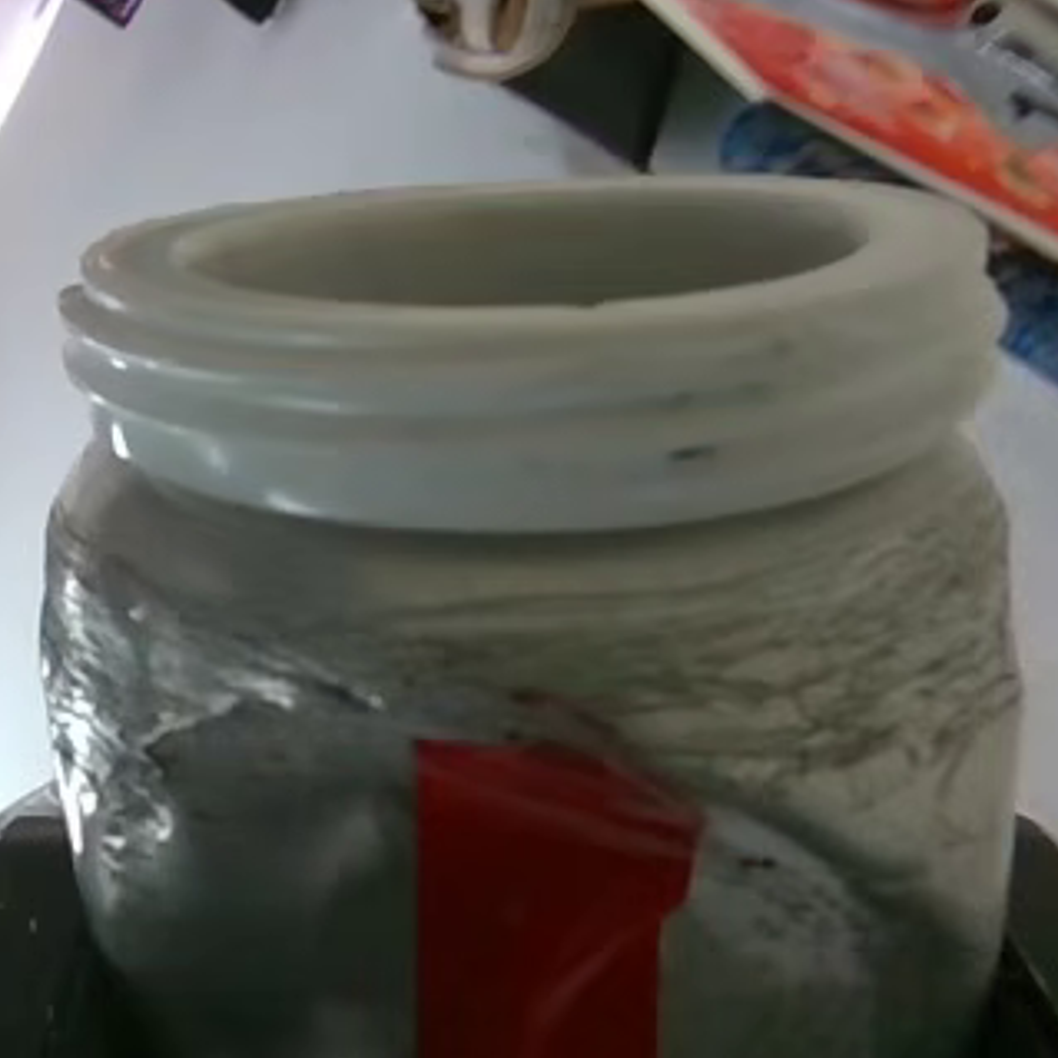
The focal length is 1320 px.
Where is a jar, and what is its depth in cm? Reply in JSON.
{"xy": [538, 983], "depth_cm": 5.9}
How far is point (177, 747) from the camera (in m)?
0.061
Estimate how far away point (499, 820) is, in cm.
5.7
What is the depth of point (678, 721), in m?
0.056
